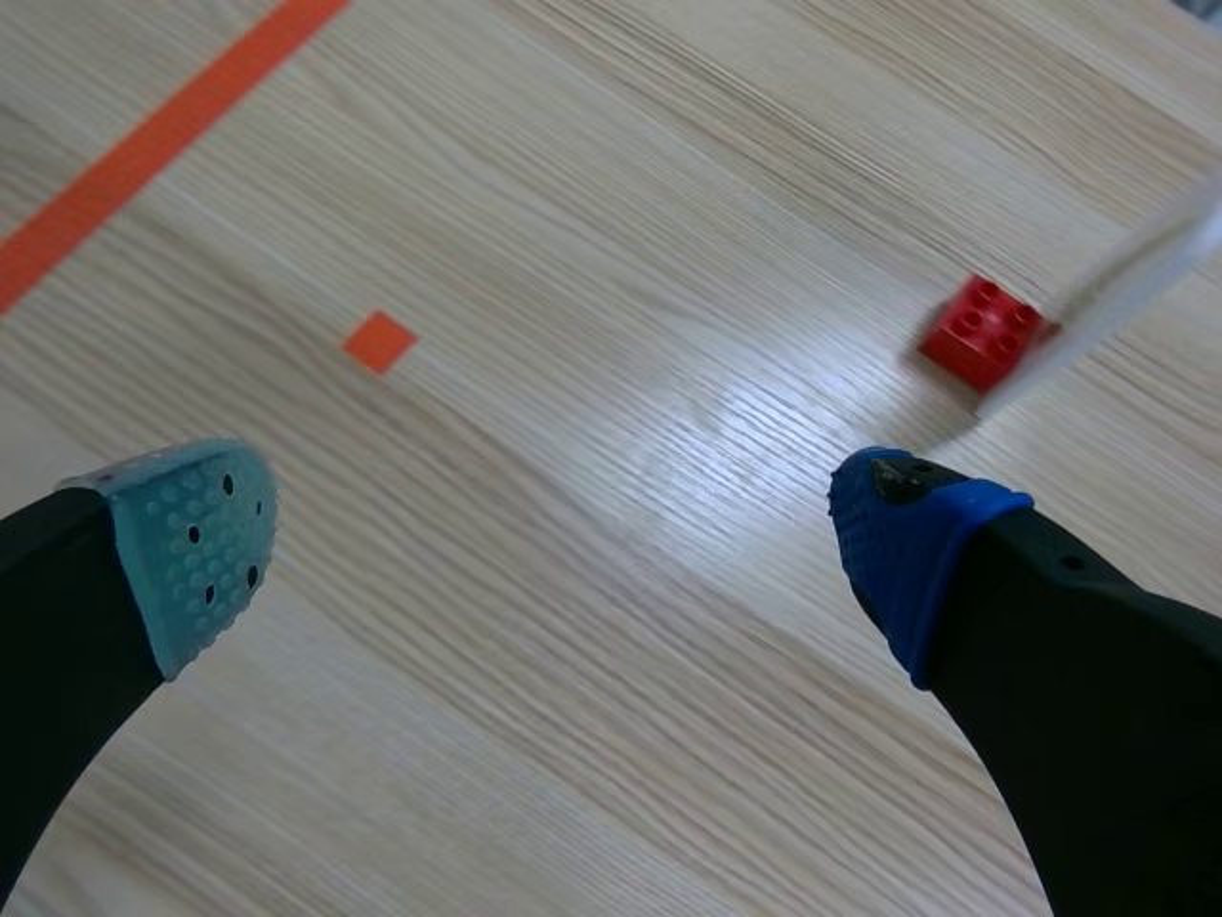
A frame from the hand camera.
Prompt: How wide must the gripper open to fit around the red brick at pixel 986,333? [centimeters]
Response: 3.5 cm

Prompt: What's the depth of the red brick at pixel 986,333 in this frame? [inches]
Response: 11.8 in

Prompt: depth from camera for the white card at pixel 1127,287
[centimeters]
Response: 23.4 cm

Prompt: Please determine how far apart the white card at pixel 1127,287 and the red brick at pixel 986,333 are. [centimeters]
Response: 6.7 cm

